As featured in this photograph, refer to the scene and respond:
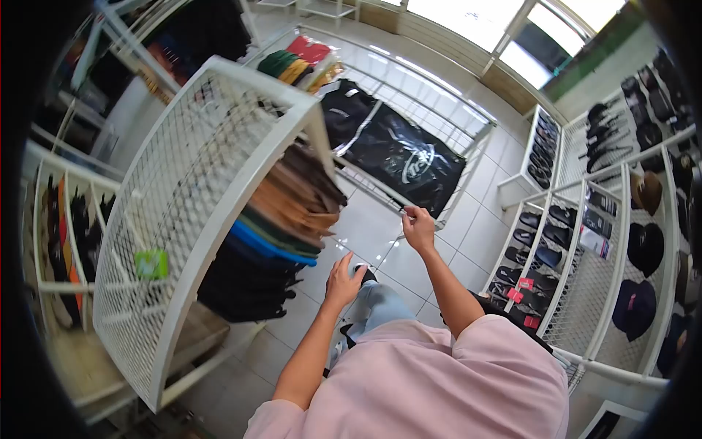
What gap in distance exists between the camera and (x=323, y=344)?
40.7 centimetres

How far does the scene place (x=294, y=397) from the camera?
0.298 m

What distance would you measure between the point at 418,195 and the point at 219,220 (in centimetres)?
63.8

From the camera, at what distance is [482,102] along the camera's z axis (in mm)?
1705

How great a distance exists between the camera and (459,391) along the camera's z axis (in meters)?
0.187

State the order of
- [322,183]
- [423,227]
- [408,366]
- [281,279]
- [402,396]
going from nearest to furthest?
1. [402,396]
2. [408,366]
3. [423,227]
4. [322,183]
5. [281,279]

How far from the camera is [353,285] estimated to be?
506 mm

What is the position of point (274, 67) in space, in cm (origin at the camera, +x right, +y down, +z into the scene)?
(-41.8, -70.9, 82.5)

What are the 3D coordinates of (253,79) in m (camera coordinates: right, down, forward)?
(-0.240, -0.301, 0.379)

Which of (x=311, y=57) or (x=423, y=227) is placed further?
(x=311, y=57)

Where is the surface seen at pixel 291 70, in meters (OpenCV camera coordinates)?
(-0.329, -0.675, 0.832)

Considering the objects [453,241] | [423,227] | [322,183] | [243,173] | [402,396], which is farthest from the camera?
[453,241]

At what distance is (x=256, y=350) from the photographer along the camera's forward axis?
118.1 centimetres

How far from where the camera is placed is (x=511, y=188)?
1515 mm

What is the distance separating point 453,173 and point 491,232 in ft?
2.956

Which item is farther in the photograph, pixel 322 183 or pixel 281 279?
pixel 281 279

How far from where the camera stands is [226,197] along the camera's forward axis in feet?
1.085

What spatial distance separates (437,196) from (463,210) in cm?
81.8

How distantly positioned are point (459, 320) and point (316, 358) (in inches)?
11.80

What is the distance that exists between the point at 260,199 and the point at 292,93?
28.7 cm

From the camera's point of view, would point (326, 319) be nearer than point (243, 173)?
No

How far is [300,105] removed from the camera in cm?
36.3

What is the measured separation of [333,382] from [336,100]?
99.2 centimetres
